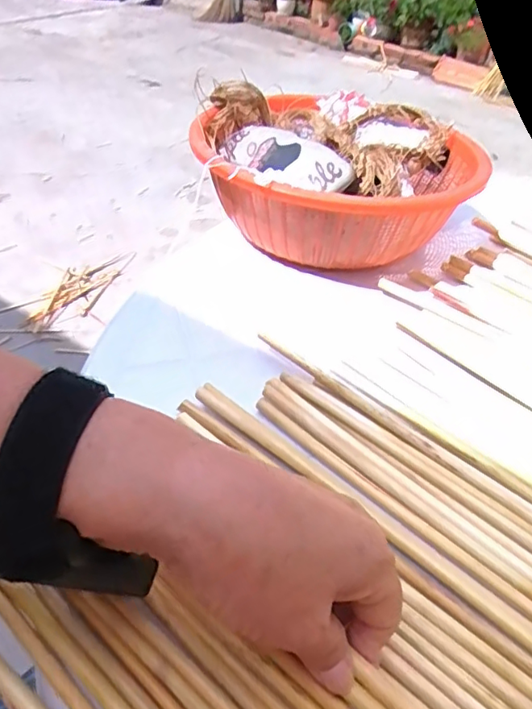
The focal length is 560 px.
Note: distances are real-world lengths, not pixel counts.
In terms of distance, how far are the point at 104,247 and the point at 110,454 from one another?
1.816 metres

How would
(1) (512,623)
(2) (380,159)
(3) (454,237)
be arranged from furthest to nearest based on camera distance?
(3) (454,237) > (2) (380,159) > (1) (512,623)

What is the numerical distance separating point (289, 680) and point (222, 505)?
11.5cm

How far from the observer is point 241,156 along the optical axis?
0.487 meters

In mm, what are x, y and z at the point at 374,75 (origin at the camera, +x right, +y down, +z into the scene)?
(507, -1305, 2624)

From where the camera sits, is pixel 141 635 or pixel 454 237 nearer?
pixel 141 635

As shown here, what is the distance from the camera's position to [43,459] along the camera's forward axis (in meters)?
0.174

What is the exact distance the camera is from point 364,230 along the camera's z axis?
17.46 inches

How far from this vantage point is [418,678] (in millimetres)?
250

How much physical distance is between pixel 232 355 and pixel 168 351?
0.156 feet

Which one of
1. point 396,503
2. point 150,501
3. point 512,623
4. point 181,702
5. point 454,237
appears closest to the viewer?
point 150,501

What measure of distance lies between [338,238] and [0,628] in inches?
13.57

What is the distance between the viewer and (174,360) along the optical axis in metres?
0.408

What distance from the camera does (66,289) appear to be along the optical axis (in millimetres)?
1581

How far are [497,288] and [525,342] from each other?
0.063m

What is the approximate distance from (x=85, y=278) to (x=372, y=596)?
1551 millimetres

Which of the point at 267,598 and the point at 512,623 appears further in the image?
the point at 512,623

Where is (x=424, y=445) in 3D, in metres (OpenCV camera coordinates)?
(0.099, 0.056, 0.349)

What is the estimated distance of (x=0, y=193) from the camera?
1890mm

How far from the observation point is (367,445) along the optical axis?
0.346 m

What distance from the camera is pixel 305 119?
21.47 inches

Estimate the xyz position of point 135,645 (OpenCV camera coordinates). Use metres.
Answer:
(-0.058, 0.129, 0.249)
